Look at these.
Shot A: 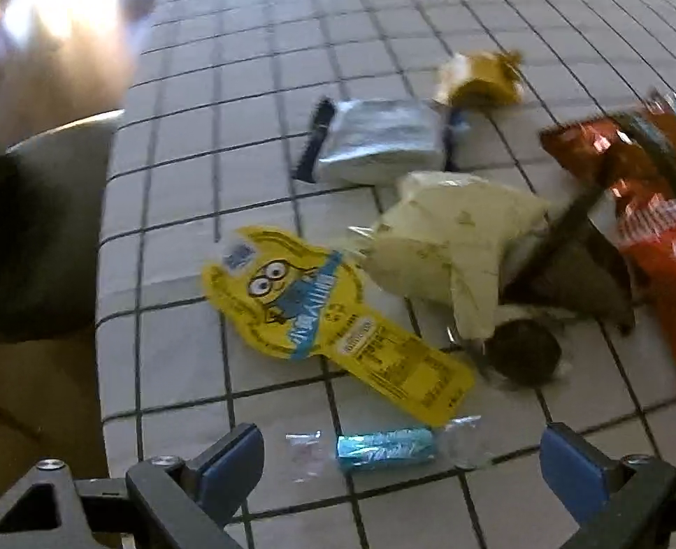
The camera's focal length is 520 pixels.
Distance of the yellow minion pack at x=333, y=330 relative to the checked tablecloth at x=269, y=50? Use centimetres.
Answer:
23.4 centimeters
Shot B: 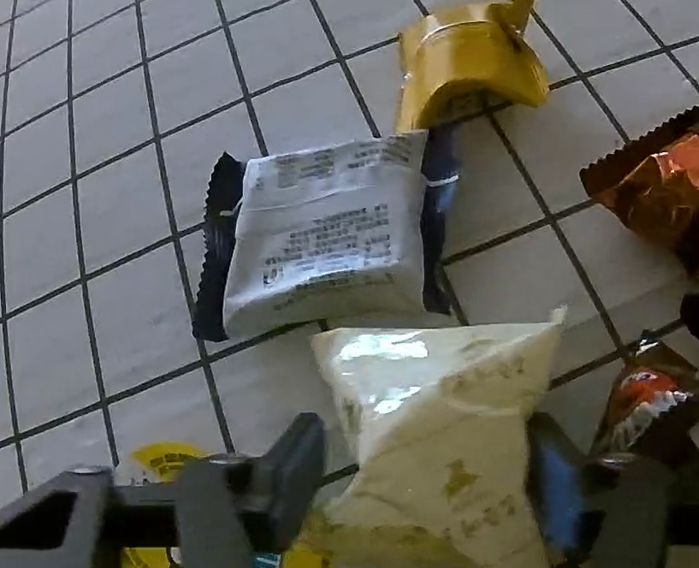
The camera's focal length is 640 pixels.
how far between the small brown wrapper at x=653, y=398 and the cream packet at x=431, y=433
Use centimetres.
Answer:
4.9 centimeters
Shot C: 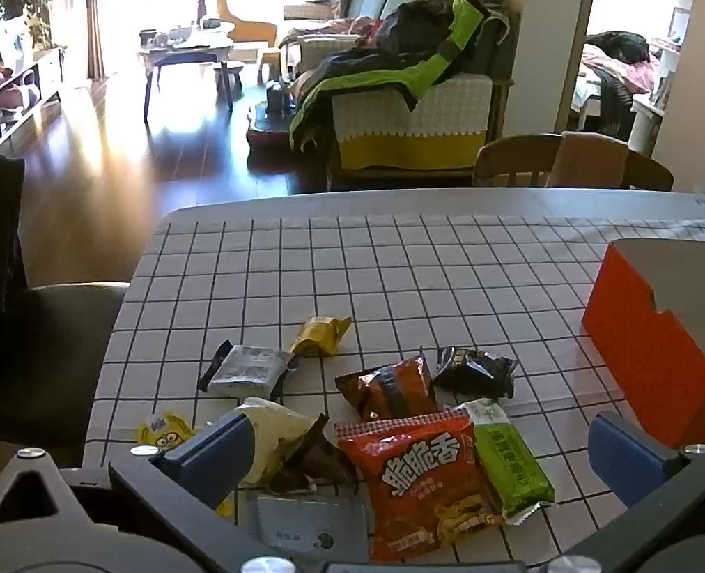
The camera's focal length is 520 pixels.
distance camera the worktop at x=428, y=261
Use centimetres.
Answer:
63.9 centimeters
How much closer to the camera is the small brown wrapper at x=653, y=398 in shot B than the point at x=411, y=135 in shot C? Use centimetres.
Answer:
199.0 centimeters
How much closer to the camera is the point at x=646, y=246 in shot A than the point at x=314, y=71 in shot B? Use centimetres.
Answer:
6.5 centimeters
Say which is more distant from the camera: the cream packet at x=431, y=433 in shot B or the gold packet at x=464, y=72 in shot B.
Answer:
The gold packet
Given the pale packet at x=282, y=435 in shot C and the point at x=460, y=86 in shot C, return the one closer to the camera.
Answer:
The pale packet at x=282, y=435 in shot C
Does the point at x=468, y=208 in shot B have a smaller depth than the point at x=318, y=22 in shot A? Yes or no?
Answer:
Yes
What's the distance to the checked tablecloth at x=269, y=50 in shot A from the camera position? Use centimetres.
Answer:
34.3 centimeters
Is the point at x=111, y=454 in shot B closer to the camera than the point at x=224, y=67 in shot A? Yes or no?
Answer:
Yes
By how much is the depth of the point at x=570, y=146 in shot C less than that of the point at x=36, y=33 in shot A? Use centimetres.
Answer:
133.5 centimeters
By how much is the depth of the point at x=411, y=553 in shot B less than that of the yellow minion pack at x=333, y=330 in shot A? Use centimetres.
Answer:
7.5 centimeters
